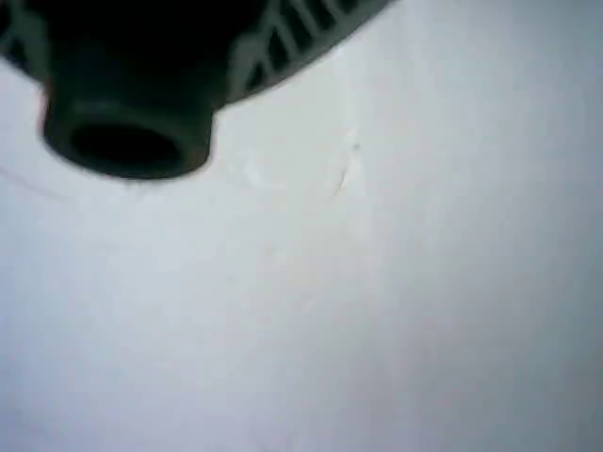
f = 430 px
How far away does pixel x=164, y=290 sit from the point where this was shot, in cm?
That's 17.5 centimetres.

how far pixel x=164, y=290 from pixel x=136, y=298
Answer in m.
Close to 0.012 metres.

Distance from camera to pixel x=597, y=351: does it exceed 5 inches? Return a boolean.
true

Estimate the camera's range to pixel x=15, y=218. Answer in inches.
The camera is 6.4 inches from pixel x=15, y=218.

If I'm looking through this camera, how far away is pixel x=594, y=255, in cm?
Roughly 17.4 centimetres.

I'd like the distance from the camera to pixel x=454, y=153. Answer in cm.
Approximately 16.0 centimetres.

